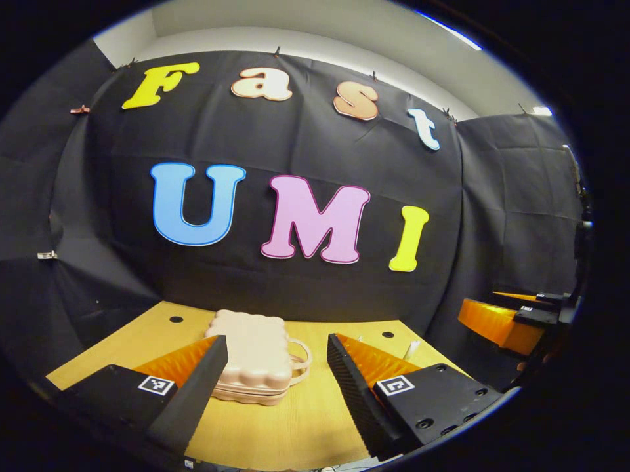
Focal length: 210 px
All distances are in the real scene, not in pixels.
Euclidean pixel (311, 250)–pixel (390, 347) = 499 mm.
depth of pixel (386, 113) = 681 mm.
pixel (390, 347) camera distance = 628 mm.
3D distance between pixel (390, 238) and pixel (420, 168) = 355 mm.
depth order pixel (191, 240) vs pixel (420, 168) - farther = Pixel (420, 168).
